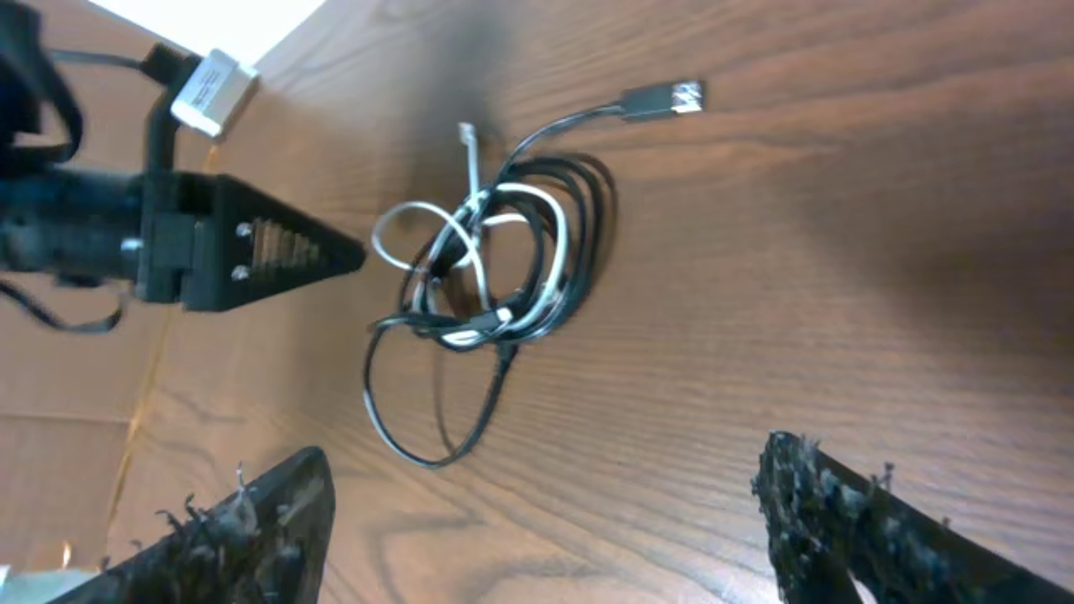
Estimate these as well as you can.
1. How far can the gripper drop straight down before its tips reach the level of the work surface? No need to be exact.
Roughly 137 mm
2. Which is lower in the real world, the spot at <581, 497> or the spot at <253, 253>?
The spot at <581, 497>
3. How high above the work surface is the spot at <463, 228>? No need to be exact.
Roughly 17 mm
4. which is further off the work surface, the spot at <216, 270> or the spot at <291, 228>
The spot at <216, 270>
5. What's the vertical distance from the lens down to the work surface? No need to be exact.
Roughly 211 mm
